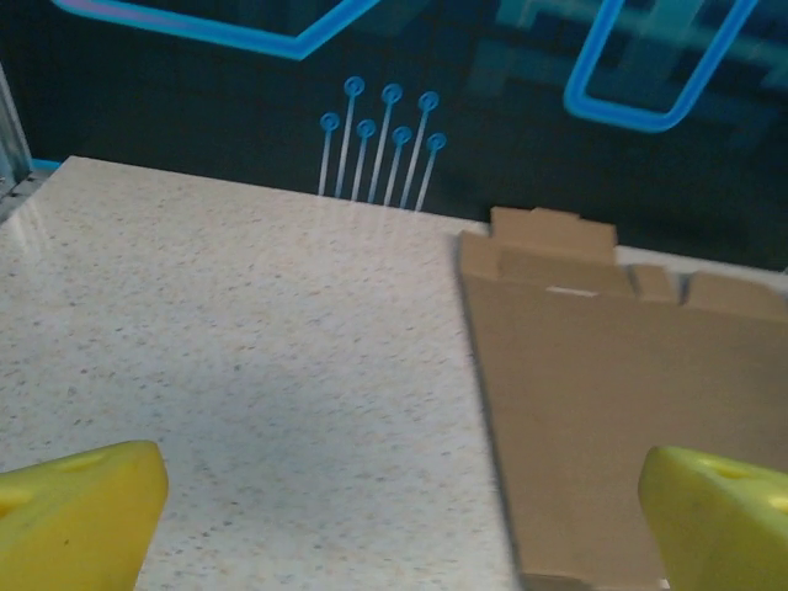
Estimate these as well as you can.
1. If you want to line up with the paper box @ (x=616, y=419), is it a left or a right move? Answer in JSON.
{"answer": "right"}
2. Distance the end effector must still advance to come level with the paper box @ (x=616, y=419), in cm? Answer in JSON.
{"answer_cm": 23.4}
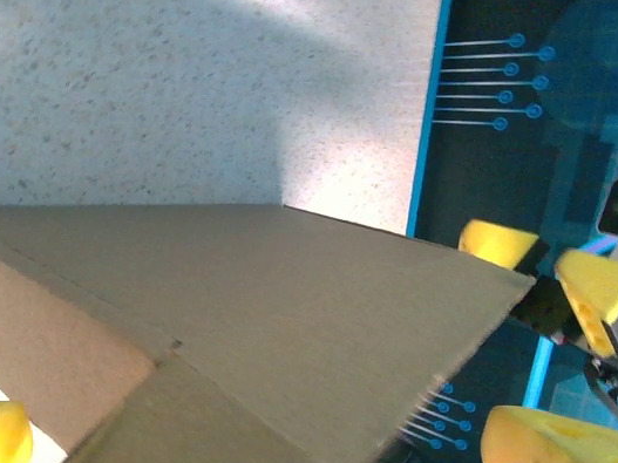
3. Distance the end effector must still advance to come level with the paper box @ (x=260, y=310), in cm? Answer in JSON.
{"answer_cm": 5.7}
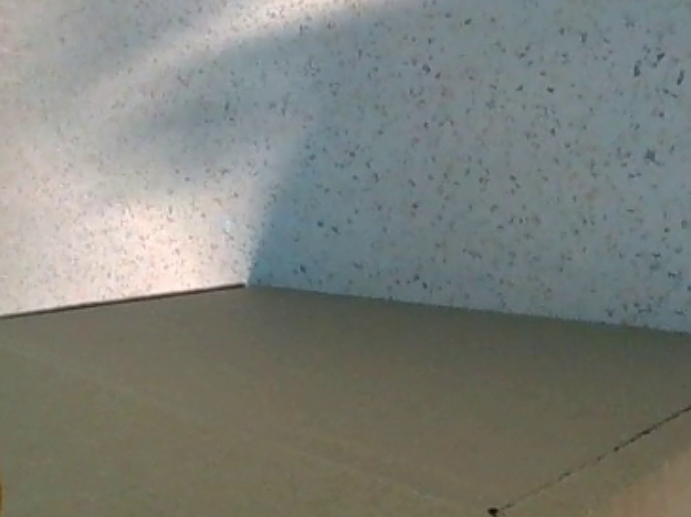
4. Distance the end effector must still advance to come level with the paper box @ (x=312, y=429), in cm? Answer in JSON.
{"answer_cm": 5.0}
